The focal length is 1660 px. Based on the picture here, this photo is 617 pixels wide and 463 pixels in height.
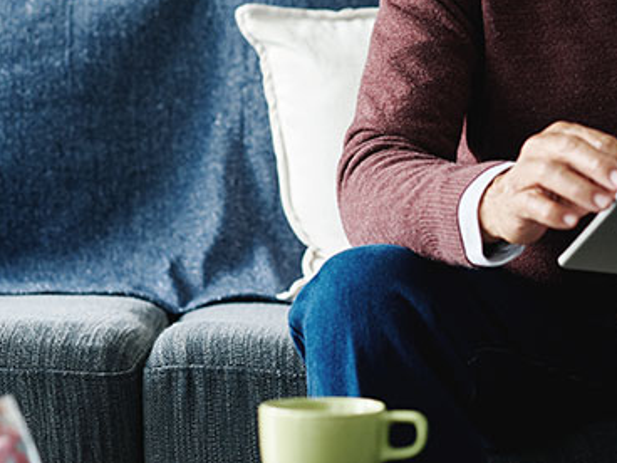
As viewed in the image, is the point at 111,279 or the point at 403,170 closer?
the point at 403,170

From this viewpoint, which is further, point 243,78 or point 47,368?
point 243,78

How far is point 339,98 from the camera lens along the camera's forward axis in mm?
1971

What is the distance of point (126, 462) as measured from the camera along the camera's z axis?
173cm

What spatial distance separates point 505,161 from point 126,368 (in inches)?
19.3

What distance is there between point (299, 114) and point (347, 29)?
0.42ft

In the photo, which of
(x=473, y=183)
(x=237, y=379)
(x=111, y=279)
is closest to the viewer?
(x=473, y=183)

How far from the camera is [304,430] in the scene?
3.18 ft

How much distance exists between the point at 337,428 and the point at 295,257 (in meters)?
1.10

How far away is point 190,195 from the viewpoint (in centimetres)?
210

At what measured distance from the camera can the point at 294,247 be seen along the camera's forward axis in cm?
207

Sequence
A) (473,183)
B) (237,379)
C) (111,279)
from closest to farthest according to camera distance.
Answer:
(473,183) → (237,379) → (111,279)

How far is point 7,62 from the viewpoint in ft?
6.93

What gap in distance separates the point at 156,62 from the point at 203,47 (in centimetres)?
6

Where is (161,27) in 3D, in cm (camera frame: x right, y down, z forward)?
(-19, -26, 214)

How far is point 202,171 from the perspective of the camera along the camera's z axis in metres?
2.11

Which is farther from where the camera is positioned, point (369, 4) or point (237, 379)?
point (369, 4)

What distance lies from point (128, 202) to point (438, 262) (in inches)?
29.3

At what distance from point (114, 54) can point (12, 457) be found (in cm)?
124

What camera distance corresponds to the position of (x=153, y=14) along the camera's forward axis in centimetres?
214

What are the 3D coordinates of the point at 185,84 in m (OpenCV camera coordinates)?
(-0.16, -0.19, 2.14)

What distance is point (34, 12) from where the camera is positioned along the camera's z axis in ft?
7.00

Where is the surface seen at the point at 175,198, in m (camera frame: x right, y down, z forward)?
(-0.17, -0.04, 2.11)
